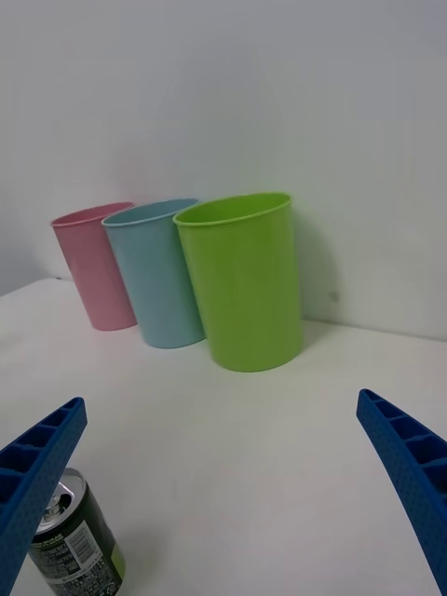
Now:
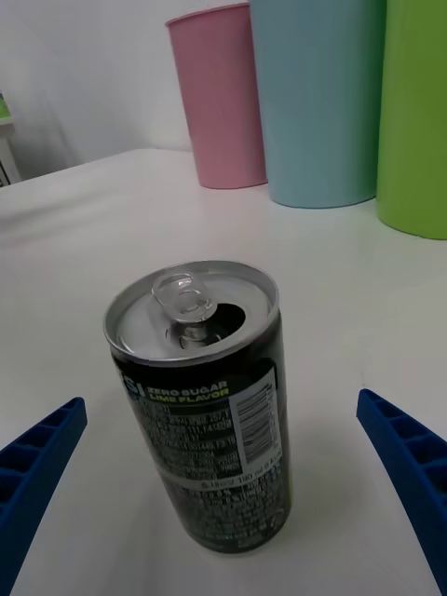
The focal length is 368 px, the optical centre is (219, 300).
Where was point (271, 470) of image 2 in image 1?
[97, 564]
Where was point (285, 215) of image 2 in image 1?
[150, 356]
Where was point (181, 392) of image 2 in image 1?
[43, 542]
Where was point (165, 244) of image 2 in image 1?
[61, 395]
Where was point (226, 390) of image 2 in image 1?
[62, 537]
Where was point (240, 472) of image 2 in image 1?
[79, 569]
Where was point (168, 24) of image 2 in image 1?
[52, 225]
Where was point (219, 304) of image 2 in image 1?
[61, 495]
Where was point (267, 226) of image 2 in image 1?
[136, 369]
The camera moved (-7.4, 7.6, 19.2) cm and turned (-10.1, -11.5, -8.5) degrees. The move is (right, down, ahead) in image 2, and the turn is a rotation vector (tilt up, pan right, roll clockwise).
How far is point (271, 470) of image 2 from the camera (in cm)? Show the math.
Match in image 1: (97, 564)
Lens distortion: too large to triangulate
Depth by eye ~ 12.2 cm
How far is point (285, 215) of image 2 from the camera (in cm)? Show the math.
Match in image 1: (150, 356)
Lens distortion: small
Corrected for the turn = (150, 356) rotated by (10.1, 11.5, 8.5) degrees = (222, 285)
Parallax in y = 285 - 215 = 70 px
Pixels from centre = 285 - 300 = -15 px
Depth = (focal length * move down - pixels from centre * move ahead) / parallax = (368 * 7.6 - (-15) * 19.2) / 70 = (2796.8 - (-288)) / 70 = 3084.8 / 70 = 44.1 cm
